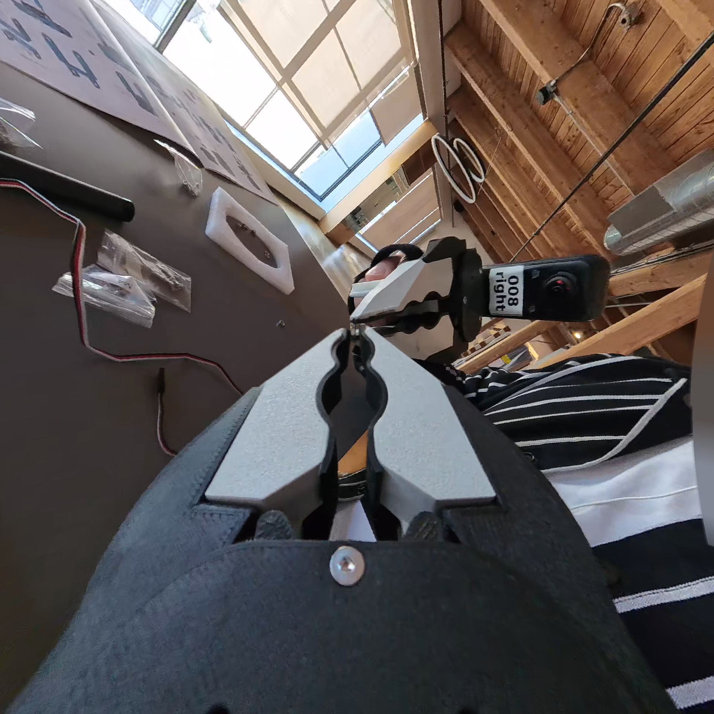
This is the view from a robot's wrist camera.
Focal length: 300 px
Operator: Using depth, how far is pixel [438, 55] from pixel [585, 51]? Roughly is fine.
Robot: About 209 centimetres
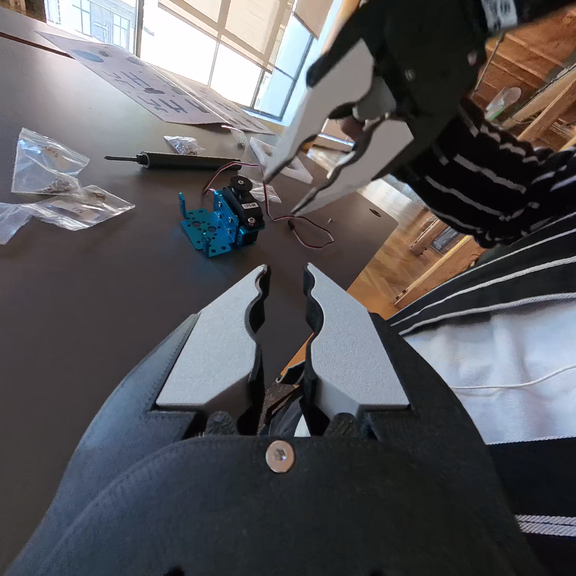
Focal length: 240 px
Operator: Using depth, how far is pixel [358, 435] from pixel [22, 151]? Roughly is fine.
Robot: About 28 centimetres
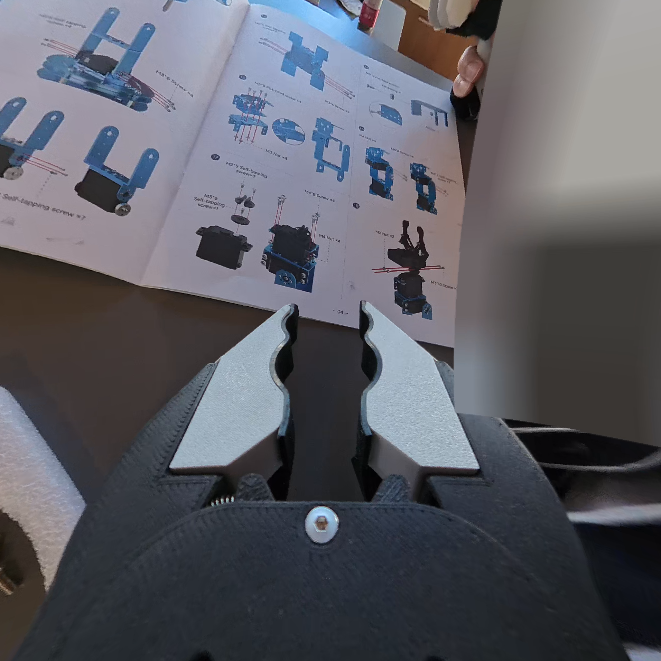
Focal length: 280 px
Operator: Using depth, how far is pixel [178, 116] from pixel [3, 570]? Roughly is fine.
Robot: About 23 centimetres
